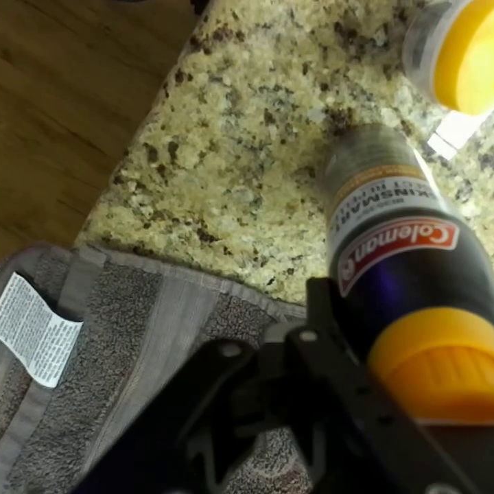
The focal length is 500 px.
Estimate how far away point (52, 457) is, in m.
0.305
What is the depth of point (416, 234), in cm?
14.6
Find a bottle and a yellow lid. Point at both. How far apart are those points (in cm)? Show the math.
Bottle: pixel (407, 259), depth ≈ 13.9 cm
Yellow lid: pixel (489, 40), depth ≈ 15.5 cm
Gap in the image plane ≈ 7.3 cm
Depth gap = 15.5 − 13.9 = 1.6 cm
Total distance = √(gap in the image plane² + depth gap²) = √(7.3² + 1.6²) = 7.5 cm
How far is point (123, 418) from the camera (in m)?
0.309
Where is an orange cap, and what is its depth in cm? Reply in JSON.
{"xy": [440, 361], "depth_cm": 11.0}
